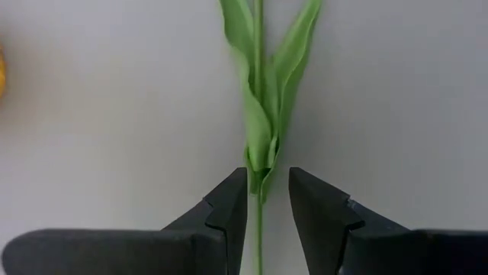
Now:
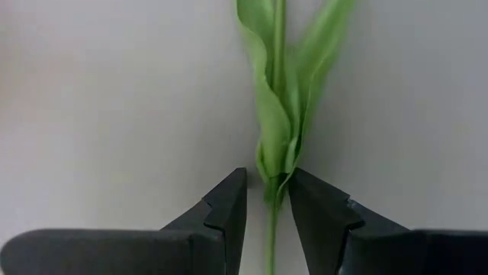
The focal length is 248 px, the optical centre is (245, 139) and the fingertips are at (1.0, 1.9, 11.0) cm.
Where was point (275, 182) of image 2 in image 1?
[259, 176]
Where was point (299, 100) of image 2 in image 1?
[277, 103]
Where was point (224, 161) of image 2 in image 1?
[219, 161]
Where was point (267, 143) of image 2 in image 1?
[251, 142]
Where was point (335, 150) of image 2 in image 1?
[314, 147]
